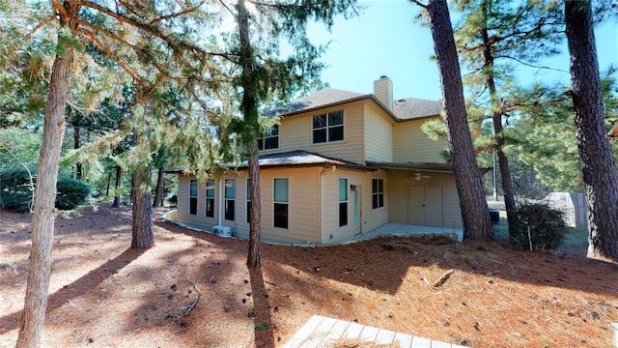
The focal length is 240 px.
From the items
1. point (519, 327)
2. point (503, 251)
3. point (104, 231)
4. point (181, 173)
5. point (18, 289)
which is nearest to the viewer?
point (519, 327)

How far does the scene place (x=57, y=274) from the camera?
4.44 metres

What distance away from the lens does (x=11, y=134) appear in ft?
26.6

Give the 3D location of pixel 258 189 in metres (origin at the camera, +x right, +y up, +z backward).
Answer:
(-1.09, -0.34, -5.21)

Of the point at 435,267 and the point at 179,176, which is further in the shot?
the point at 179,176

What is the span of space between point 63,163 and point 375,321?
17.4 ft

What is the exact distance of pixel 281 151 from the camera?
1148 centimetres

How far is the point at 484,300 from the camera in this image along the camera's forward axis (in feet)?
12.3

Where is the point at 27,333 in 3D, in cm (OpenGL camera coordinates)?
(-291, -165, -250)

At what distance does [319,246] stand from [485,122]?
7548 mm

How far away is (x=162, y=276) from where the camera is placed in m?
4.46

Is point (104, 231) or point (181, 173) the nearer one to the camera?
point (104, 231)

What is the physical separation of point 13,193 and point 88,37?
1258 cm

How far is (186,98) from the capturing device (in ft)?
15.6

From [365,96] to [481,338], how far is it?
752cm

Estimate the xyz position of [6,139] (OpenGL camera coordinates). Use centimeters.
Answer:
(-387, 44, -310)

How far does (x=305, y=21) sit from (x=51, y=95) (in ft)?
12.1

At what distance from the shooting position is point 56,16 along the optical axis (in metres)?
2.71

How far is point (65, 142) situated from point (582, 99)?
2468cm

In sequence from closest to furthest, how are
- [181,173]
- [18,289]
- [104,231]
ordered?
[18,289]
[104,231]
[181,173]

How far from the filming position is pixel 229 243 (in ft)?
23.4

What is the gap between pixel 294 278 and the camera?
470 centimetres

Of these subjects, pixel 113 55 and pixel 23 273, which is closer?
pixel 113 55
